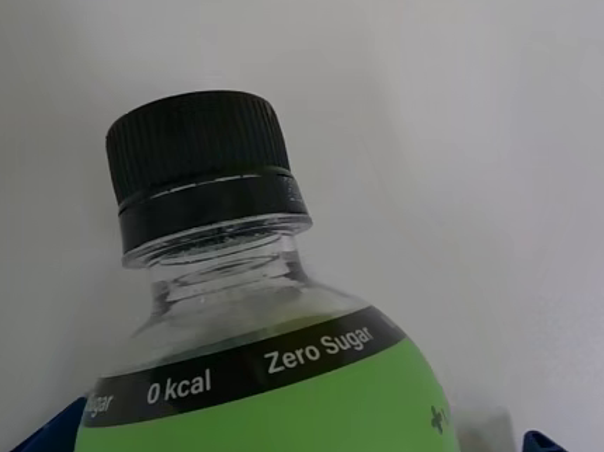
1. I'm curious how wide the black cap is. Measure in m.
0.03
